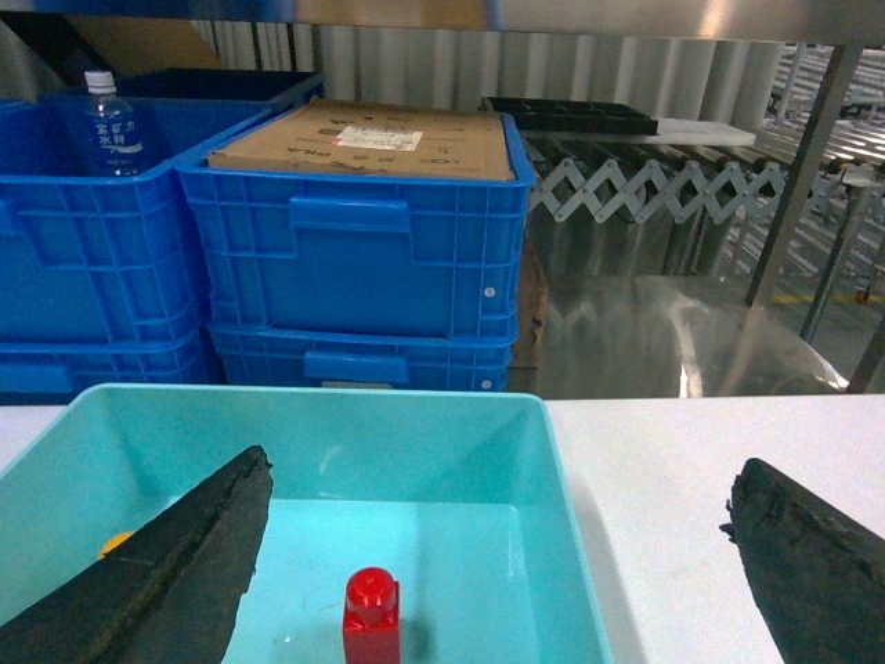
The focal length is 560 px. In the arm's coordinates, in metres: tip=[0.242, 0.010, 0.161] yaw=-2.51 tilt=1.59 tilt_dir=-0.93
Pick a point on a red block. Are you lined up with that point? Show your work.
Red block: pixel (372, 619)
Going straight down, the gripper lands: below the picture
Error right in the picture ≈ -0.049 m
Error up in the picture ≈ 0.108 m
Picture right, in the arm's axes = (cos(yaw), sin(yaw)) = (cos(-2.51), sin(-2.51)) = (-0.807, -0.590)
Picture up, in the arm's axes = (-sin(yaw), cos(yaw)) = (0.590, -0.807)
Move = error right * picture right + error up * picture up = -0.049 * (-0.807, -0.590) + 0.108 * (0.590, -0.807) = (0.103, -0.058) m
Target = tip + move = (0.242, 0.010) + (0.103, -0.058) = (0.345, -0.048) m
Length of the move = sqrt(0.103^2 + (-0.058)^2) = 0.118 m
Lined up (within 0.02 m)? 0.118 >= 0.02, so no
